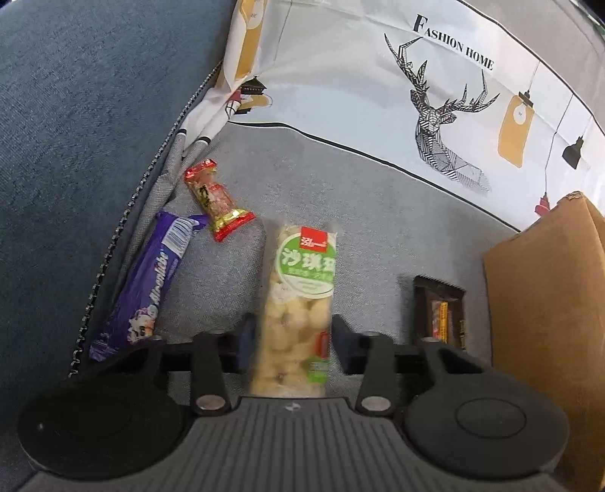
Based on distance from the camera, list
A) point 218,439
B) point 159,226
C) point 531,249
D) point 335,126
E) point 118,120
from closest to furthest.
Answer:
point 218,439, point 118,120, point 159,226, point 531,249, point 335,126

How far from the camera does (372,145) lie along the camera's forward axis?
0.27 metres

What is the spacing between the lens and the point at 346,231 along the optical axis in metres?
0.21

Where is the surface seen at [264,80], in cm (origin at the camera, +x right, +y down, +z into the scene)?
(-3.6, -20.5, 28.5)

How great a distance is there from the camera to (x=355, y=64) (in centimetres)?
27.7

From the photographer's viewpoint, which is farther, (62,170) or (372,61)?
(372,61)

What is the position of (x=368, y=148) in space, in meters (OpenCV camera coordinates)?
(0.074, -0.107, 0.263)

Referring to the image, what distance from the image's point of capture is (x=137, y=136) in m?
0.13

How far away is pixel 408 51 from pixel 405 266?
0.28 metres

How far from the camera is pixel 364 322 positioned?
0.604ft

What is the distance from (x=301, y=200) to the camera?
216mm

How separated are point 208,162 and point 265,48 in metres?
0.19

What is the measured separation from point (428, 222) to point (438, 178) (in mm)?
73

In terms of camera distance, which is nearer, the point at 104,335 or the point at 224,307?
the point at 104,335

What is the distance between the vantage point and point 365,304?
19.0cm

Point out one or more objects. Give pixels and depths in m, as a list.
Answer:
- dark pack [439,310]: 0.188 m
- grey seat cushion [378,227]: 0.222 m
- purple wafer bar [148,291]: 0.135 m
- blue armrest [76,114]: 0.075 m
- green label [303,280]: 0.145 m
- red-ended candy [217,201]: 0.193 m

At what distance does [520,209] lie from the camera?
29.9cm

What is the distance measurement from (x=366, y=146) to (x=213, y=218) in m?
0.17
